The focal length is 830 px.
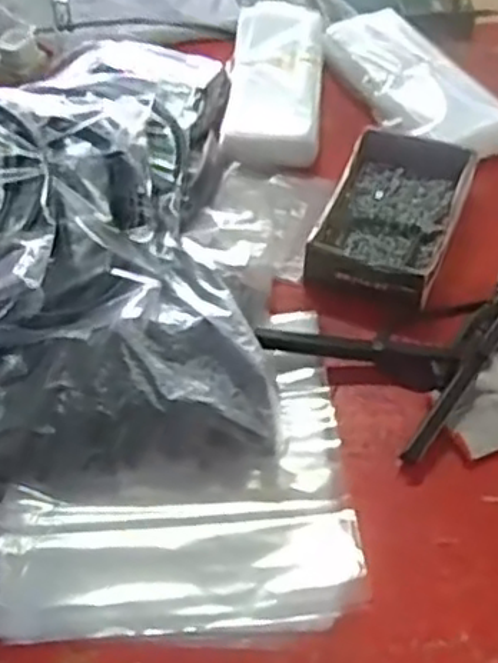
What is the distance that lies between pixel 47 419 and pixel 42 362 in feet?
0.197

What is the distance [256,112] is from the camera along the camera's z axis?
98.3 cm

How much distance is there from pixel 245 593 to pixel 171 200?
412mm

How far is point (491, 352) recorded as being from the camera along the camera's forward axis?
725 millimetres

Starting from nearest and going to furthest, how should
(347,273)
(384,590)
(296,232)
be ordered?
(384,590) → (347,273) → (296,232)

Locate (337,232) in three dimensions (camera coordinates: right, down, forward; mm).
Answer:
(90, -100, 869)

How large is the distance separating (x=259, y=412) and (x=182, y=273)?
0.170 metres

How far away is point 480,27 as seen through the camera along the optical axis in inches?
44.81

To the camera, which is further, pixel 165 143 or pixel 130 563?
pixel 165 143

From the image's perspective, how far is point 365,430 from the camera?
706mm

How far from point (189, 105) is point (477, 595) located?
2.028 ft

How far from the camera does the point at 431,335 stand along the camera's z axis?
30.29 inches

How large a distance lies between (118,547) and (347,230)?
16.19 inches

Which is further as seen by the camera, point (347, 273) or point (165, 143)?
point (165, 143)

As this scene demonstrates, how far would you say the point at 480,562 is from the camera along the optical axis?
2.034ft

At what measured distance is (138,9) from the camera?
4.707 feet

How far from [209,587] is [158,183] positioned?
1.379ft

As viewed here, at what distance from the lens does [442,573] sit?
2.014 feet

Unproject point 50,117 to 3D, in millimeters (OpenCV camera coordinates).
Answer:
(-195, -207, 840)

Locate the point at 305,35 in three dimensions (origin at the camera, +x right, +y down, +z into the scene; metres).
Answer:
(0.069, -0.359, 1.055)

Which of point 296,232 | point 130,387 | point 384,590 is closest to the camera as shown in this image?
point 384,590

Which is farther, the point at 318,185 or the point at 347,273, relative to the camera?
the point at 318,185

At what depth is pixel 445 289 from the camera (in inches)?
31.27
